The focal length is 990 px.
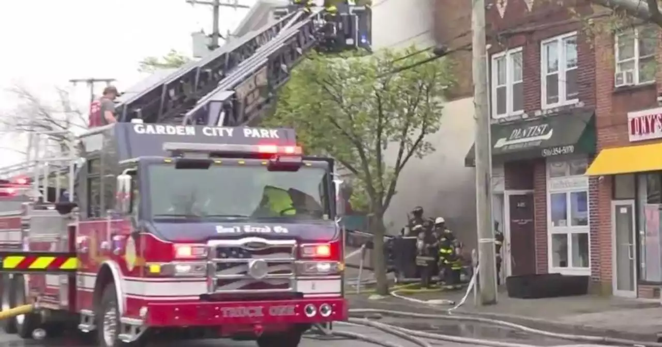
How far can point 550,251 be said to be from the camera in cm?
2197

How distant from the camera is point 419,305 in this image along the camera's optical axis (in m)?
19.7

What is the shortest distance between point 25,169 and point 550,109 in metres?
11.7

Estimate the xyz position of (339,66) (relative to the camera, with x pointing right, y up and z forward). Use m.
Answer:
(0.18, 2.30, 21.27)

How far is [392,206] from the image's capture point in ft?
99.0

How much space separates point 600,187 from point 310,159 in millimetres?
10948

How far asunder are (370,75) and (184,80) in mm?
5723

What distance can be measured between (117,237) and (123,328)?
3.19 ft

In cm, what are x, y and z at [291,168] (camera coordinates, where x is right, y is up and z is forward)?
(-43, 6, 1070)

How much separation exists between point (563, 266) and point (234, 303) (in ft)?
43.3

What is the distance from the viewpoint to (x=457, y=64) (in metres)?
24.5

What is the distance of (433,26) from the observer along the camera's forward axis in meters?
29.4

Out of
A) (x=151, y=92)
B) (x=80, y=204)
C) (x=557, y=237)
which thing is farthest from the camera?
(x=557, y=237)

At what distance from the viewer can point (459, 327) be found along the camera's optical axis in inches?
623

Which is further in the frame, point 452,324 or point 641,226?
point 641,226

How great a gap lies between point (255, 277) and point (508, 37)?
1393cm

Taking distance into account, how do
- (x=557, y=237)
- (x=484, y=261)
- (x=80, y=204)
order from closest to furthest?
(x=80, y=204) < (x=484, y=261) < (x=557, y=237)

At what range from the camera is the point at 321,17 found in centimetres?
2017

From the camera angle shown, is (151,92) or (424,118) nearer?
(151,92)

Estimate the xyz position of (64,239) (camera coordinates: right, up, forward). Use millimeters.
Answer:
(-3329, -832, 12430)

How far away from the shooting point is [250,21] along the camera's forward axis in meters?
43.2

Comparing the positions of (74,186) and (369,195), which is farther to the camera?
(369,195)

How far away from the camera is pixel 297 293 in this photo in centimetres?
1036
